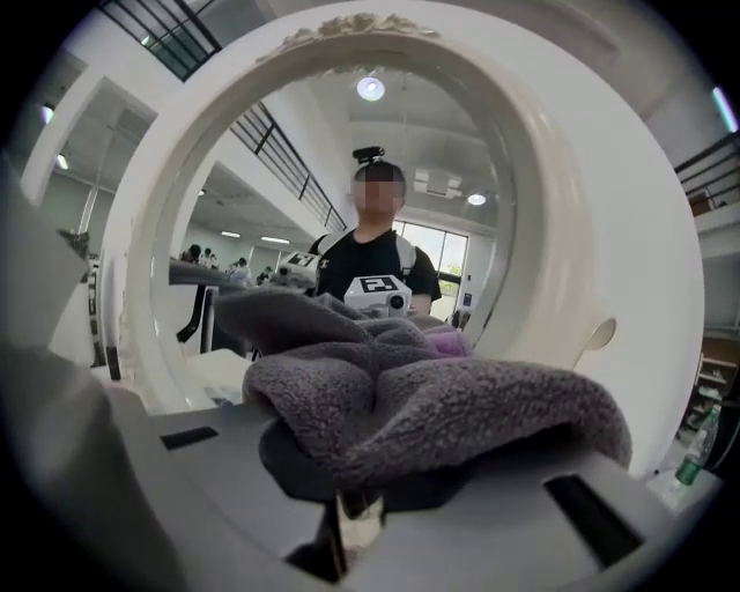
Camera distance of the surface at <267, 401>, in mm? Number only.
61
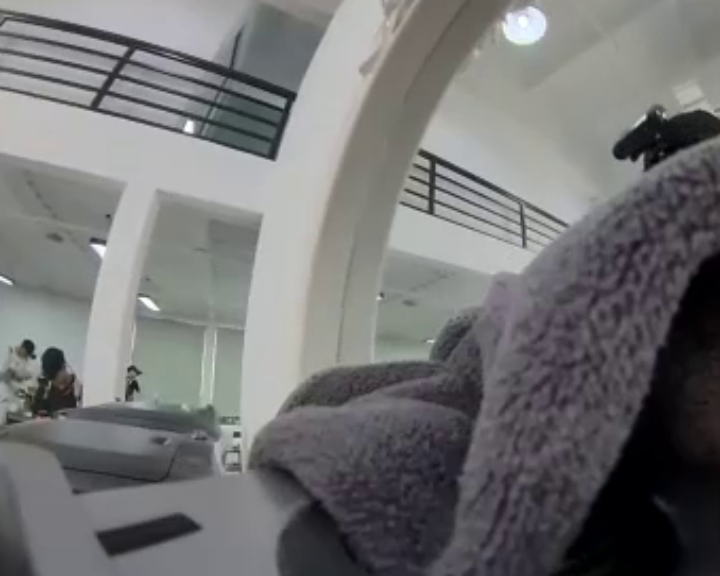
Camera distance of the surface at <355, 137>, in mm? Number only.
260
